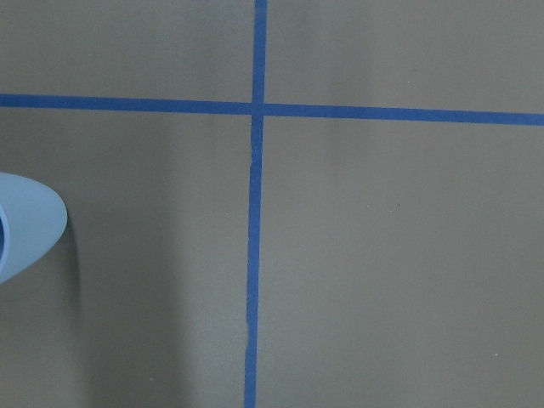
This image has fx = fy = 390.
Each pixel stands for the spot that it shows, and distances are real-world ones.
The straight-line distance between point (255, 73) and point (469, 356) is 12.7 in.
The distance from point (535, 31) to point (114, 337) is 17.8 in.
A string stretched from point (398, 346) to point (167, 353) would measure 8.1 in.
The range from the camera to point (255, 73) is 12.8 in.
The camera sees point (484, 339) at a depth of 14.3 in.
The distance between the lens and point (114, 337) is 13.2 in.
